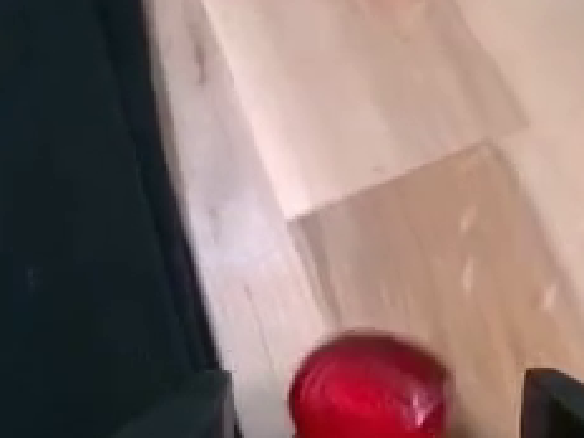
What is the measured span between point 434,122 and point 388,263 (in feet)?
0.093

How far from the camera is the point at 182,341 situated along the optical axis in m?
0.123

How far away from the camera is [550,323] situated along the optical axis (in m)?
0.121

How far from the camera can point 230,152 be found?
14.8 cm

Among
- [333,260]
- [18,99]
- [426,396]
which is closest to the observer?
[426,396]

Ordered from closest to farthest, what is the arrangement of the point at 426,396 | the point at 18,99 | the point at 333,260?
the point at 426,396 < the point at 333,260 < the point at 18,99

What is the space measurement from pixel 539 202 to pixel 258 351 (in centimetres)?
5.1

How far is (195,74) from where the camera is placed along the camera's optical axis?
0.522ft

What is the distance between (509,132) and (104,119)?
2.80 inches

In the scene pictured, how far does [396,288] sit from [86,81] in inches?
2.75

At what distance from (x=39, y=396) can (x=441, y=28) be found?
3.77 inches

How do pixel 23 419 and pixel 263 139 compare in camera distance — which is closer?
pixel 23 419

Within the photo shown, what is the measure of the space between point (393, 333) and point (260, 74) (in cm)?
5.9

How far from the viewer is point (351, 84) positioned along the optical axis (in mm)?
151

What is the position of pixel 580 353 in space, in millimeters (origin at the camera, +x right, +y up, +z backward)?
(42, -20, -118)

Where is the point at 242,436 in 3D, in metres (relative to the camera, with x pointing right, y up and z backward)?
(-0.007, -0.033, -0.121)

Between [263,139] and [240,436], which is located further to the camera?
[263,139]

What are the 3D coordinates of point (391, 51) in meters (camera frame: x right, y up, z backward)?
(0.019, 0.031, -0.153)

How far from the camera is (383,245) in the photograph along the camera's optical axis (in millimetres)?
133

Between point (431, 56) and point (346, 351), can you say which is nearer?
point (346, 351)

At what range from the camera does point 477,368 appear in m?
0.119

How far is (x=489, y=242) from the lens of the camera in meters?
0.129

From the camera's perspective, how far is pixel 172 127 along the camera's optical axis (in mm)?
153
